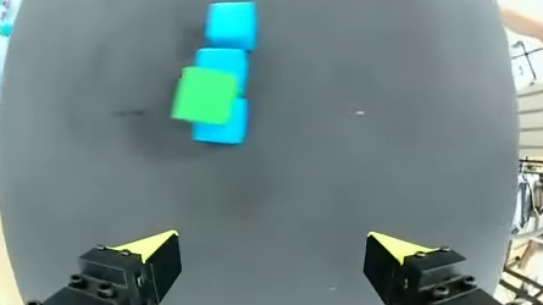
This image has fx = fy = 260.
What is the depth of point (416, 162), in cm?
19.6
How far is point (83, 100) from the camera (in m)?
0.198
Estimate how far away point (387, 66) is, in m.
0.198
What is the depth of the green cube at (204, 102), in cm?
14.5
